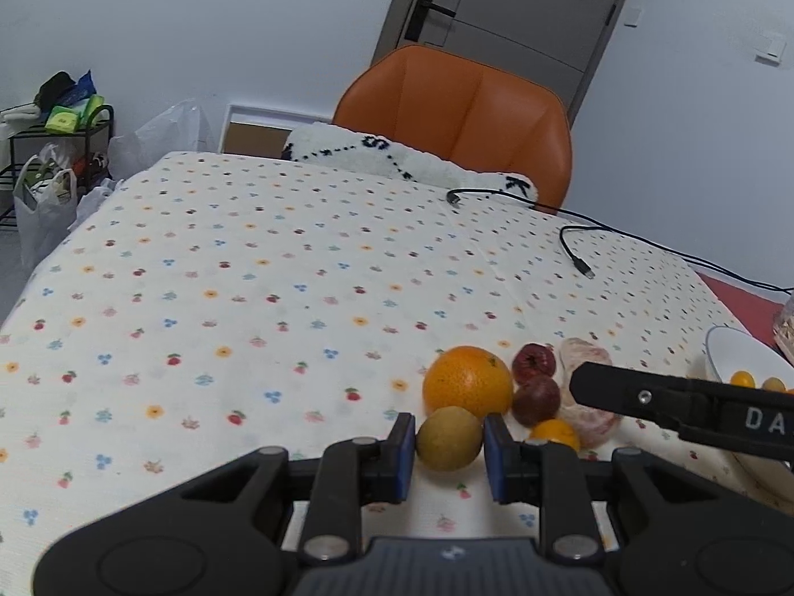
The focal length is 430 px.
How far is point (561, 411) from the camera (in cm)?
21.9
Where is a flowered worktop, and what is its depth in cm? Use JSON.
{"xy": [228, 295], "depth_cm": 21.7}
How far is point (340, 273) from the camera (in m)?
0.272
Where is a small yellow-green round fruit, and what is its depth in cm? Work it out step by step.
Location: (449, 438)
Opposite edges: (449, 406), (449, 472)
Span in the image = 472 − 406 = 66 px
True span ≈ 2.4 cm
Distance = focal length × true span / span in the image = 430 × 2.4 / 66 = 15.6 cm
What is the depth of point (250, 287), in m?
0.229
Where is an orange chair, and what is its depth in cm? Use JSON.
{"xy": [457, 106], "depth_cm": 79.8}
